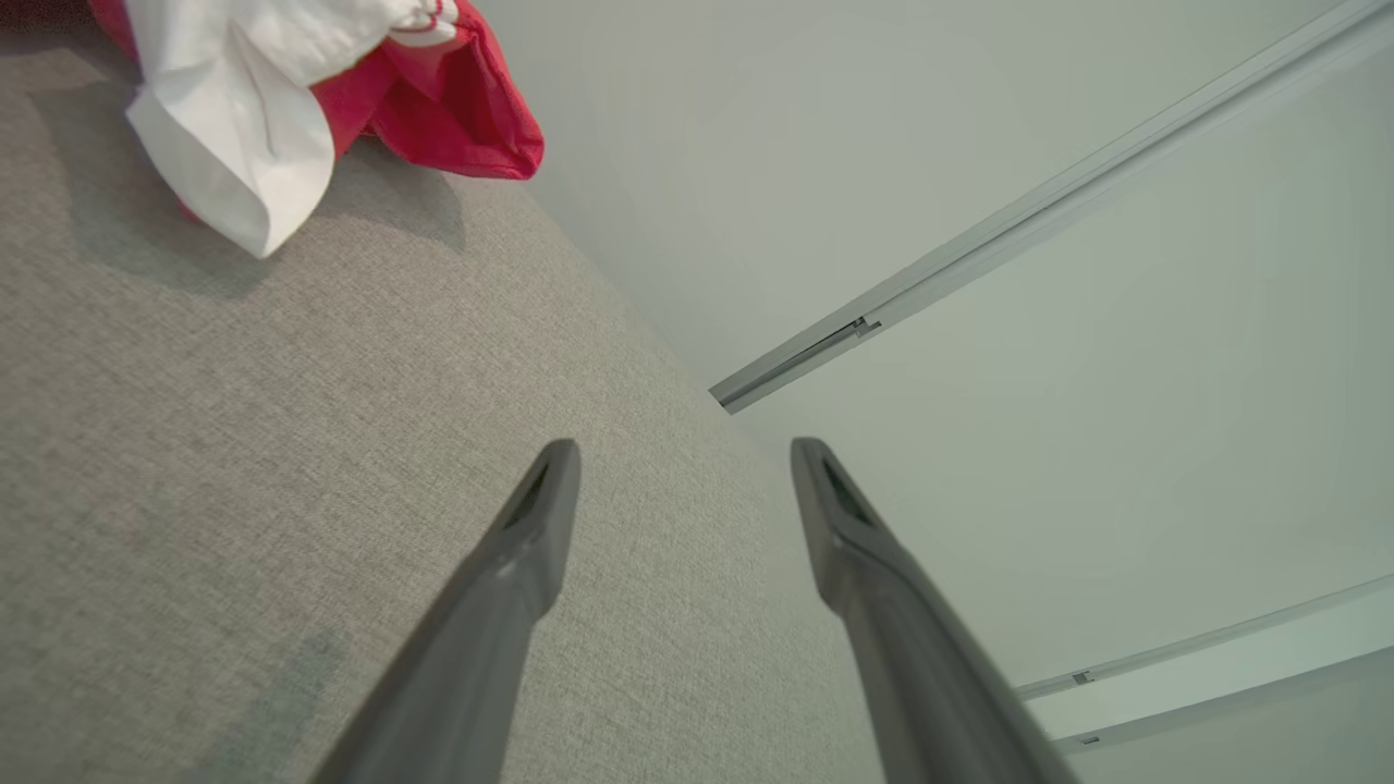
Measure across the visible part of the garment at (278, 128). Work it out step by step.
Actual size ≈ 13.5 cm
Edges: (135, 128), (539, 128)
Size in the image = 539 − 135 = 404 px
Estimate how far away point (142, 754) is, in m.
0.106
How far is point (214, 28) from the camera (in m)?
0.117
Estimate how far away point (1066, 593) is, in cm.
102.2
